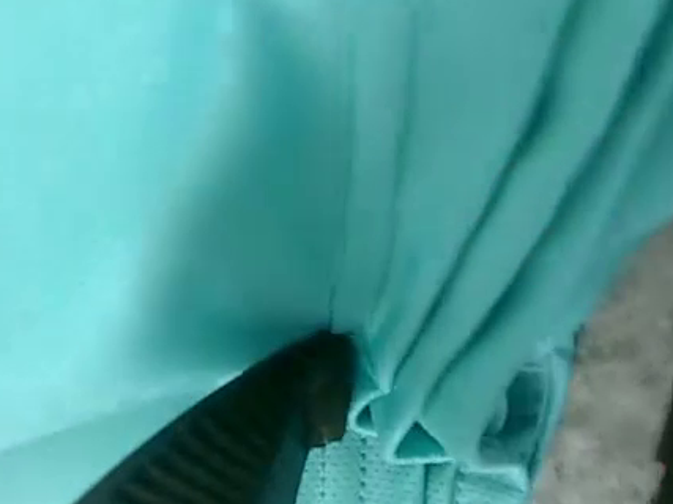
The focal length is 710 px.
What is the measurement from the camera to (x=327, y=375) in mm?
120

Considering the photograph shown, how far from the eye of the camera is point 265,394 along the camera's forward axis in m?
0.11

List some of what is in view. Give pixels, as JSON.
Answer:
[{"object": "teal shirt", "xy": [103, 123]}]

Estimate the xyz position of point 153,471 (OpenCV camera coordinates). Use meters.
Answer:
(-0.023, 0.028, 0.094)

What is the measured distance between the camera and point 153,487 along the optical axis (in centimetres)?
9.2

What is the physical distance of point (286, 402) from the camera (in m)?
0.11

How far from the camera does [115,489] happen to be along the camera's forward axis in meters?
0.09

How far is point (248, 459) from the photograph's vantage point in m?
0.10

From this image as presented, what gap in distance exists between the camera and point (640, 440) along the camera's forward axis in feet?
0.47

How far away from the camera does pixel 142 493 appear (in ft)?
0.30
